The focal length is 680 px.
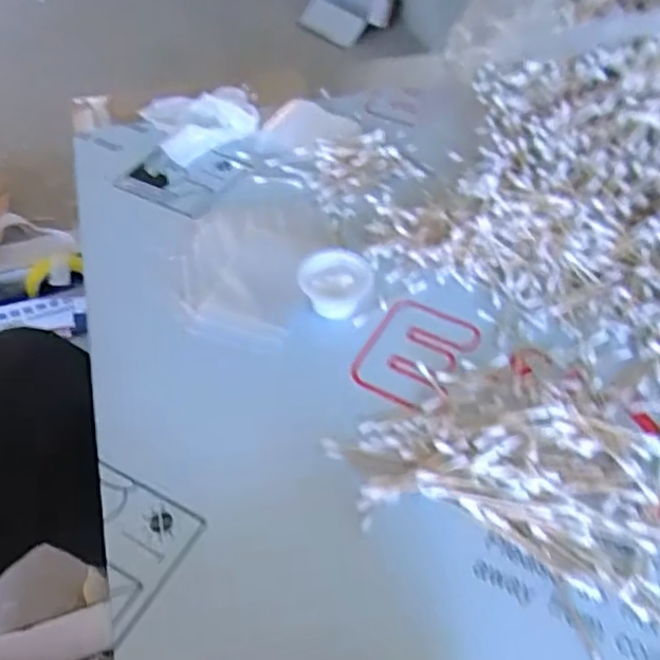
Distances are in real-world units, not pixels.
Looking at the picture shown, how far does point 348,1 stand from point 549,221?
145.3 cm

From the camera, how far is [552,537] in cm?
39.7

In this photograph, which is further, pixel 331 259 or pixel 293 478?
pixel 331 259

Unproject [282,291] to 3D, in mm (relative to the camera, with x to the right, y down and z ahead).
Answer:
(-36, -29, 517)

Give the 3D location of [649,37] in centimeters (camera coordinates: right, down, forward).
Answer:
(23.1, -21.1, 50.8)

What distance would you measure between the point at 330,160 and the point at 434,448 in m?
0.31

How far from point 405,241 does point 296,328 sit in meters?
0.12

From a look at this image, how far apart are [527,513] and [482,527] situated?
27 millimetres

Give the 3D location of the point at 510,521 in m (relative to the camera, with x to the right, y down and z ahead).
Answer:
(0.105, 0.112, 0.402)

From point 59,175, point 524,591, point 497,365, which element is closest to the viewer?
point 524,591

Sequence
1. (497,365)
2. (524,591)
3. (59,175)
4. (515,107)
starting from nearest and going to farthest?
1. (524,591)
2. (497,365)
3. (515,107)
4. (59,175)

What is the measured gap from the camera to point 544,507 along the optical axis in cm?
40.4

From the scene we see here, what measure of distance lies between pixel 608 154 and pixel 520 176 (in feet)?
0.22

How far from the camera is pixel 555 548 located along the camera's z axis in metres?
0.39

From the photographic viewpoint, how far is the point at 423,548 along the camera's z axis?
397 mm

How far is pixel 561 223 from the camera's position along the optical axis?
0.52 meters

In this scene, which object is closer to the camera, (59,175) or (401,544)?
(401,544)

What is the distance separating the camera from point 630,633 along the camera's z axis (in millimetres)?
368

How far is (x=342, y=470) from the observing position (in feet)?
1.38

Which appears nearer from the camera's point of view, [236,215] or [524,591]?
[524,591]

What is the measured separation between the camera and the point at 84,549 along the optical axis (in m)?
0.62

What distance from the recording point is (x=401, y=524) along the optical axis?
1.323 feet

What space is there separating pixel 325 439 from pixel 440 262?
18.0 cm
